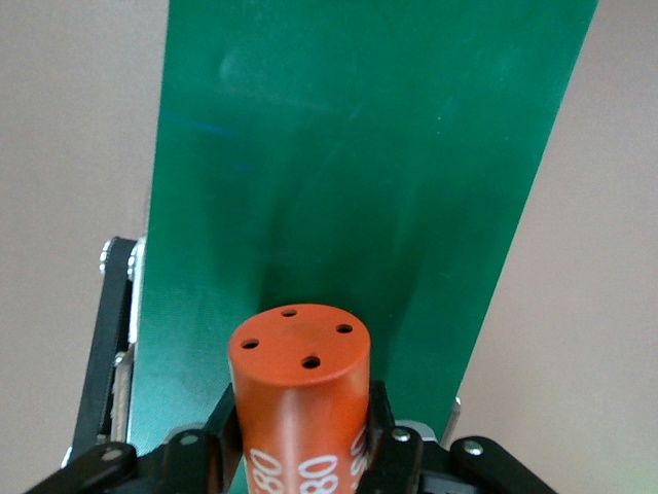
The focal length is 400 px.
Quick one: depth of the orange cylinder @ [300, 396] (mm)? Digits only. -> 110
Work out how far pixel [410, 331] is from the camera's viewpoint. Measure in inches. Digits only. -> 6.9
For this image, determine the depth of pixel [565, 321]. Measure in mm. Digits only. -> 270
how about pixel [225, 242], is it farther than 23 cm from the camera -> no
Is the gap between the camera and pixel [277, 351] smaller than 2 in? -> no
